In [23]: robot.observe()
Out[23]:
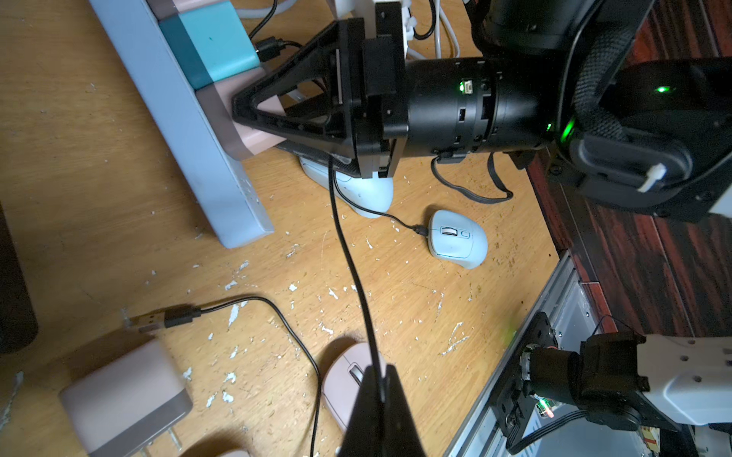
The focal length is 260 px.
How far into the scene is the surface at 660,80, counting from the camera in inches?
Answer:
about 4.7 inches
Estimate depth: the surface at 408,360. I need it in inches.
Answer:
about 10.7 inches
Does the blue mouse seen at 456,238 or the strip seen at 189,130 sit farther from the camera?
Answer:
the blue mouse
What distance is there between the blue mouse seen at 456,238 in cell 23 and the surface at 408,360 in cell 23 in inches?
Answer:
about 5.5 inches
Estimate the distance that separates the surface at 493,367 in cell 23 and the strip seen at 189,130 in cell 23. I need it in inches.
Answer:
about 16.2 inches
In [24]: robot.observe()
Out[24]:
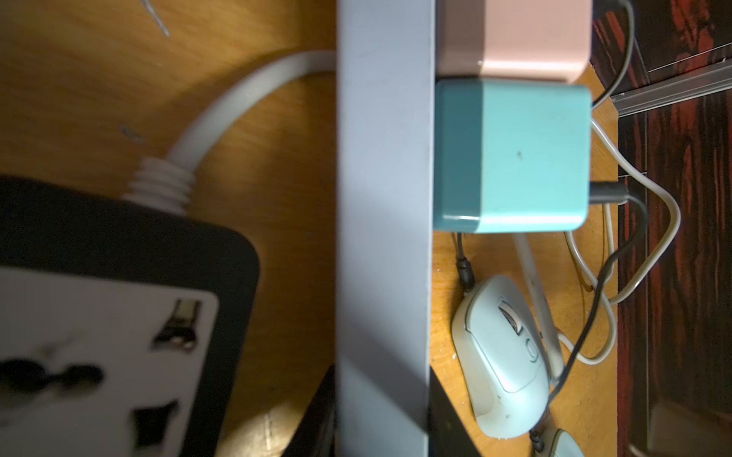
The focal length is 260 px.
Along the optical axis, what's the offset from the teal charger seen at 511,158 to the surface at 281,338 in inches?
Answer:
about 1.0 inches
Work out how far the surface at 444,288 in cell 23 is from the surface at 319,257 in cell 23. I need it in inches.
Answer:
about 6.7 inches
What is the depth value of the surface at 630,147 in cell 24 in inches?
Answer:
about 19.4 inches
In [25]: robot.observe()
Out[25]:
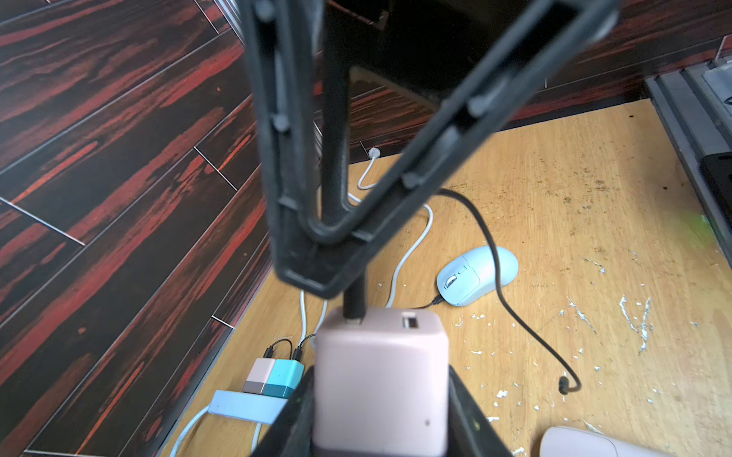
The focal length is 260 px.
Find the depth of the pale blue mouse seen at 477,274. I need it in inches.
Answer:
about 12.8 inches
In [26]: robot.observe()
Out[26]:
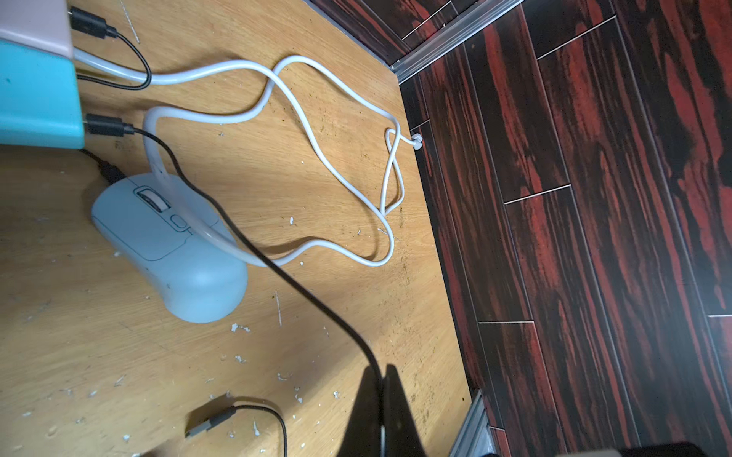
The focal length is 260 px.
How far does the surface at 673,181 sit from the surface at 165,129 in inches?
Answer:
about 25.0 inches
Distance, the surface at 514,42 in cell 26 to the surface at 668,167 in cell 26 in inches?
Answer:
about 12.4 inches
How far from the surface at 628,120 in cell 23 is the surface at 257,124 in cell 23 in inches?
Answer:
about 7.7 inches
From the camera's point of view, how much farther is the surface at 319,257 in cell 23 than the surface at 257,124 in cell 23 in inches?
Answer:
about 3.2 inches
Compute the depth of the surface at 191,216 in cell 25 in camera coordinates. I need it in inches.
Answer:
about 19.0 inches
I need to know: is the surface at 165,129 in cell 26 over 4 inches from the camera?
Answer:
yes
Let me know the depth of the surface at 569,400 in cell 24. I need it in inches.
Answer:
about 11.8 inches
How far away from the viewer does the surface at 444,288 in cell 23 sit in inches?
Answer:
about 12.8 inches
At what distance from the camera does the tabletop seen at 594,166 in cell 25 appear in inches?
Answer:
about 15.1 inches
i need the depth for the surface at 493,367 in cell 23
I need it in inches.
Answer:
about 13.9 inches
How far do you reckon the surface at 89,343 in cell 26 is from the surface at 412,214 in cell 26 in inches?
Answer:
about 17.2 inches
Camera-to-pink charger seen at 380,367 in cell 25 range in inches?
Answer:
about 2.7 inches
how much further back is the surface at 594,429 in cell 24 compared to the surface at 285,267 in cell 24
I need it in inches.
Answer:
about 10.6 inches
